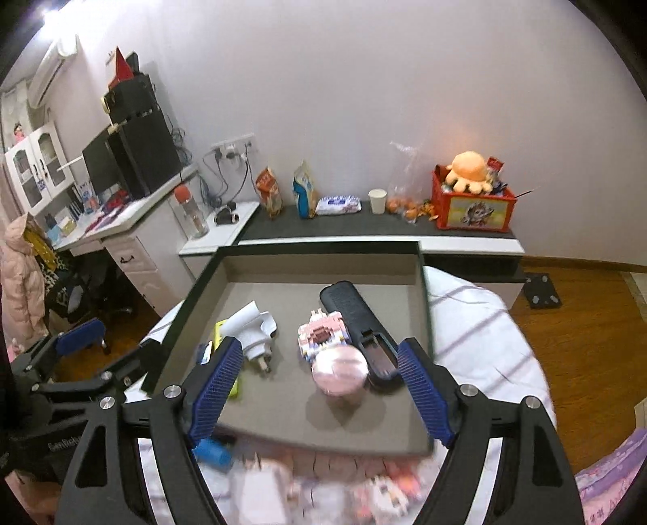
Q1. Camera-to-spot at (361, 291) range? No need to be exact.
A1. approx. 0.32 m

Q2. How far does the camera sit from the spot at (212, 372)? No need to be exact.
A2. approx. 0.08 m

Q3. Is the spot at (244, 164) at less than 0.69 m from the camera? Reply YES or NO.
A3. NO

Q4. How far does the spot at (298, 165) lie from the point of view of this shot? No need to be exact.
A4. approx. 1.05 m

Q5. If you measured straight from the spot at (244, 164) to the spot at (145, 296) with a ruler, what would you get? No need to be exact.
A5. approx. 0.85 m

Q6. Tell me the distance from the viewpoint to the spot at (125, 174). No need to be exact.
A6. approx. 0.80 m

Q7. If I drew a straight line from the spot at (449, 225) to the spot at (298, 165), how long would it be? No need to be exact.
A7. approx. 0.70 m

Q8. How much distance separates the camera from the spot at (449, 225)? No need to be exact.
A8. approx. 0.86 m

